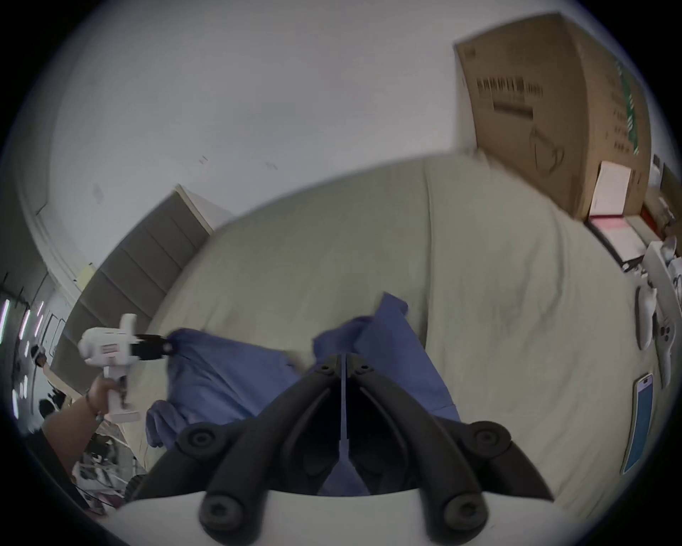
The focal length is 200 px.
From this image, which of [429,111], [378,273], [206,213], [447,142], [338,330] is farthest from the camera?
[206,213]

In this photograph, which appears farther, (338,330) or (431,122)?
(431,122)

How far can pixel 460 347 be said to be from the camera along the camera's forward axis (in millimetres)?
207

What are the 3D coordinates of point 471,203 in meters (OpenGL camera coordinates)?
(0.295, 0.157, -0.378)

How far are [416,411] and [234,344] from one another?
37.5cm

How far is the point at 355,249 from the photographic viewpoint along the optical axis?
1.333ft

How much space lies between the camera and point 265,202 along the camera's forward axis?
3.161 ft

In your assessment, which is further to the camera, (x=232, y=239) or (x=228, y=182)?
(x=228, y=182)

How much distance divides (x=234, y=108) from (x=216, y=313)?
85.5 cm

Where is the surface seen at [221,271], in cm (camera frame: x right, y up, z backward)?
(-39.2, 0.6, -58.9)

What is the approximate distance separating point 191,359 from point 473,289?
569 mm

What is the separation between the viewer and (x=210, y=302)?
48.7 centimetres

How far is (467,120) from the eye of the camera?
22.84 inches

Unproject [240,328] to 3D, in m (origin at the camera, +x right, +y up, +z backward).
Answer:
(-0.205, -0.112, -0.369)

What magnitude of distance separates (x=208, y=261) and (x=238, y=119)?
0.644 metres

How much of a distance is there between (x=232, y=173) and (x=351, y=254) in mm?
856

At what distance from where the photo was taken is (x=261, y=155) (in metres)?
0.785

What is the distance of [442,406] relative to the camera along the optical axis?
161 millimetres

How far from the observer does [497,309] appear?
0.704 ft

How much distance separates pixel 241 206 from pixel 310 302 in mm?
909

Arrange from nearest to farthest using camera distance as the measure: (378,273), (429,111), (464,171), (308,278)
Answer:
(378,273) → (308,278) → (464,171) → (429,111)

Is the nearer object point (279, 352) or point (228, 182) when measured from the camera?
point (279, 352)

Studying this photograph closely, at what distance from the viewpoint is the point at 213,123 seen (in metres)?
0.646
